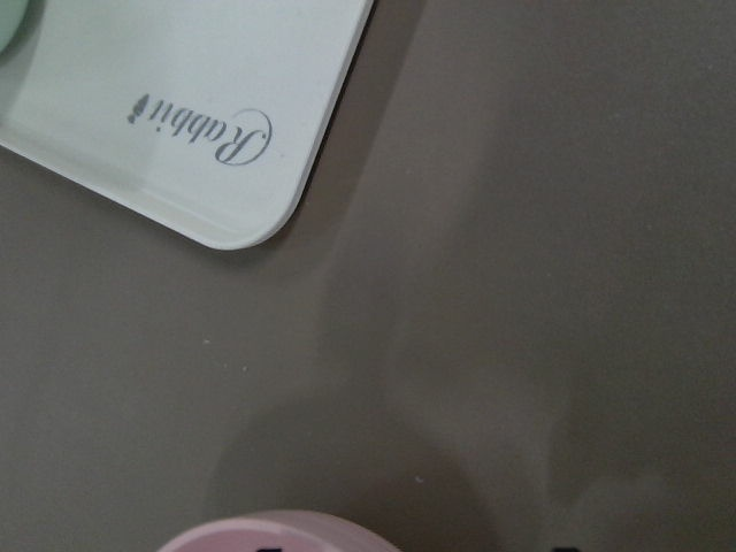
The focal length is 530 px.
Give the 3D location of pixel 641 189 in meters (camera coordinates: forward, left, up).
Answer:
(0.175, -0.090, 0.028)

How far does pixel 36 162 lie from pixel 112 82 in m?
0.069

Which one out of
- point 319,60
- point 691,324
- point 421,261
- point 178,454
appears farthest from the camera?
point 178,454

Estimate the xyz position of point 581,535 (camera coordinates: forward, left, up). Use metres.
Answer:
(0.176, -0.070, -0.087)

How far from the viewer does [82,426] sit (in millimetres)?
274

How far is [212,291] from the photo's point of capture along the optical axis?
0.243 meters

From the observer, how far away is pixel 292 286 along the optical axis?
0.744 ft

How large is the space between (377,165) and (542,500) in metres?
0.138

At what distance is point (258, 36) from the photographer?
23.9cm

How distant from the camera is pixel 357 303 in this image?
0.703 feet

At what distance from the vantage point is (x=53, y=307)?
28.7 centimetres

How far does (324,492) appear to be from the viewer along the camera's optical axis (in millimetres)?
216

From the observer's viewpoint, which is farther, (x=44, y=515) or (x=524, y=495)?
(x=44, y=515)

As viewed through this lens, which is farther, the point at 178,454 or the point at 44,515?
the point at 44,515

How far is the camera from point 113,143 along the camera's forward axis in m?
0.272

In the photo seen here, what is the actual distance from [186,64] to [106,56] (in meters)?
0.057

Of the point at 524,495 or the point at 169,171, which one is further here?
the point at 169,171

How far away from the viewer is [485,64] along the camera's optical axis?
199mm

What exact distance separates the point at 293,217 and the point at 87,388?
147 mm

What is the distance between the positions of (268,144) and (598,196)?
13.6 centimetres

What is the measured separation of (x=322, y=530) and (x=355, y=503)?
0.028 meters

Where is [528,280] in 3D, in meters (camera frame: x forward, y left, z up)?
(0.188, -0.056, -0.002)

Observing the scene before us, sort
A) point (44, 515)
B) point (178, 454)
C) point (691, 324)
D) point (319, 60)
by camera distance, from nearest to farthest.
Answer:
point (691, 324), point (319, 60), point (178, 454), point (44, 515)
